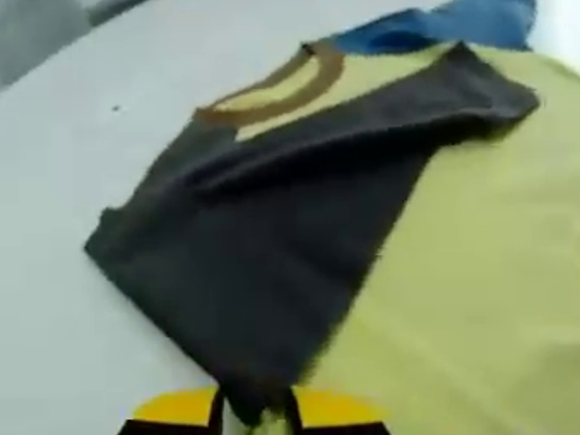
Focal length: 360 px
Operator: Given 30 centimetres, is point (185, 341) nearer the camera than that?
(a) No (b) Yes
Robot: (b) Yes
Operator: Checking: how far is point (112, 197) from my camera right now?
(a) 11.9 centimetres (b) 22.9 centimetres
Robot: (b) 22.9 centimetres
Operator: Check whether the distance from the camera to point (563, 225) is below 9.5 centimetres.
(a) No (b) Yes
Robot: (a) No
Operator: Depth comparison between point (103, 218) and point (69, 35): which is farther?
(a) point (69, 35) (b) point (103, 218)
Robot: (a) point (69, 35)
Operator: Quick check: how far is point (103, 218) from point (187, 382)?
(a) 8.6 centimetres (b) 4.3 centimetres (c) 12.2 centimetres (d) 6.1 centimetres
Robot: (c) 12.2 centimetres
